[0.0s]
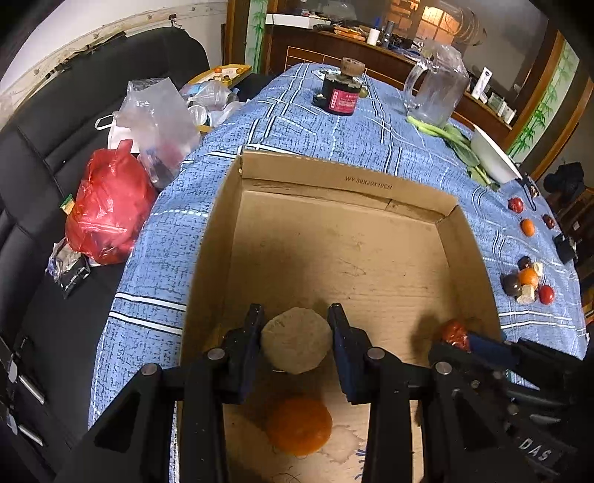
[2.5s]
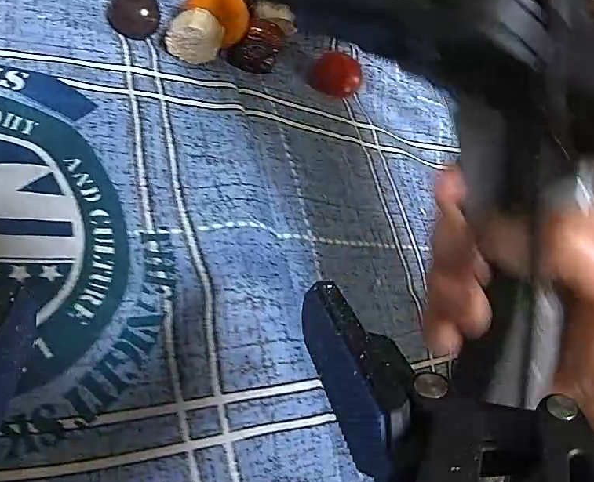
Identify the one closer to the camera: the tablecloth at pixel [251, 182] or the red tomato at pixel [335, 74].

From the camera's viewpoint, the closer of the tablecloth at pixel [251, 182] and the red tomato at pixel [335, 74] is the tablecloth.

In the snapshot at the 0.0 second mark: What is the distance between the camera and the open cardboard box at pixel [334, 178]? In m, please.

From where the picture was taken, the open cardboard box at pixel [334, 178] is about 0.168 m away.

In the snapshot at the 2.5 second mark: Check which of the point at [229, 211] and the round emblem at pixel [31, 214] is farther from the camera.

Looking at the point at [229, 211] and the round emblem at pixel [31, 214], the one further back is the point at [229, 211].

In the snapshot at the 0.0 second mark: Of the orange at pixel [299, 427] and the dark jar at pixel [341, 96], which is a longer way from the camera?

Looking at the orange at pixel [299, 427] and the dark jar at pixel [341, 96], the one further back is the dark jar.

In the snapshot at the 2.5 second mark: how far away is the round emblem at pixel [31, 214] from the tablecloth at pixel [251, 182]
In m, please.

Between the tablecloth at pixel [251, 182] and the round emblem at pixel [31, 214], the distance is 0.103 m.

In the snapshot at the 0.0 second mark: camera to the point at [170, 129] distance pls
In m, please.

Relative to the camera, the point at [170, 129] sits at a depth of 0.431 m.

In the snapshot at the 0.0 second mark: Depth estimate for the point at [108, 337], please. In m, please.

The range from the camera to the point at [108, 337] is 0.102 m.

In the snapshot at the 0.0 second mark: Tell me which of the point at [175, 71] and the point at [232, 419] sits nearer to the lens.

Comparing how far the point at [175, 71] and the point at [232, 419] are from the camera, the nearer is the point at [232, 419].

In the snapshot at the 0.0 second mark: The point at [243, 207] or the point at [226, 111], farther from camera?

Of the point at [243, 207] and the point at [226, 111], the more distant from the viewpoint is the point at [226, 111].

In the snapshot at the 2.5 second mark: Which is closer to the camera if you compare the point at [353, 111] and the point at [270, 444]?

Between the point at [353, 111] and the point at [270, 444], the lens is nearest to the point at [270, 444].

